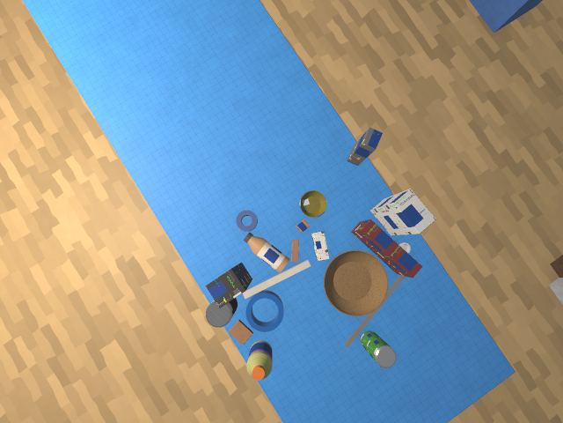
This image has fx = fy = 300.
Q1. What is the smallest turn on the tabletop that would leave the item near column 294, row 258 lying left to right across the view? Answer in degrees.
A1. 87°

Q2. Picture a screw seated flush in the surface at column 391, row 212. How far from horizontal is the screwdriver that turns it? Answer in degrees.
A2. 0°

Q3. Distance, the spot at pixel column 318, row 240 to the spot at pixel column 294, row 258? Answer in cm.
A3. 9.4cm

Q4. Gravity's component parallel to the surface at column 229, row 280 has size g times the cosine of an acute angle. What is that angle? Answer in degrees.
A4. 90°

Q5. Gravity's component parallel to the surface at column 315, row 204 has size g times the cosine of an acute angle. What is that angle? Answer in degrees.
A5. 88°

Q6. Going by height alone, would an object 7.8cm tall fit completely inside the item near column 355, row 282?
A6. no

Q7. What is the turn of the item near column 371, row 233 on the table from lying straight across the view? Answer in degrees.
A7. 43°

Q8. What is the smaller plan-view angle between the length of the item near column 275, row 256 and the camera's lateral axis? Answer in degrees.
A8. 37°

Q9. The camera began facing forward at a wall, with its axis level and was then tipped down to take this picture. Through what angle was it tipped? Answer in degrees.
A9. 84°

